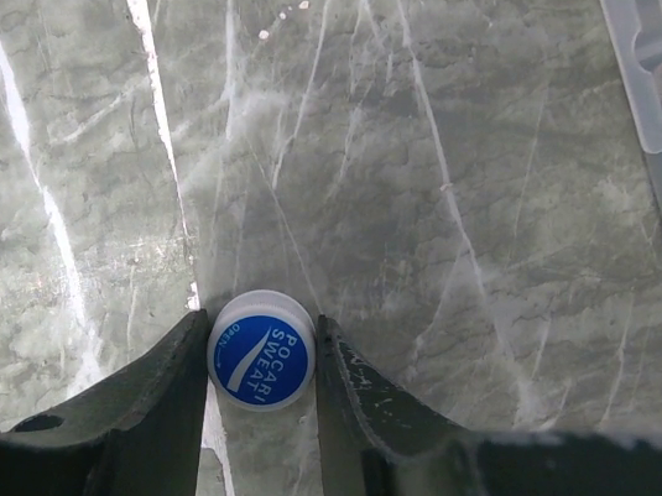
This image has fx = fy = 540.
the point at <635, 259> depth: 16 cm
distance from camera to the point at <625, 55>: 14 cm
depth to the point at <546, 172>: 15 cm
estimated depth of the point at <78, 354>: 15 cm
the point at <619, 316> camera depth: 16 cm
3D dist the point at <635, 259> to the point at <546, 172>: 4 cm
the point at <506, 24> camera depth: 15 cm
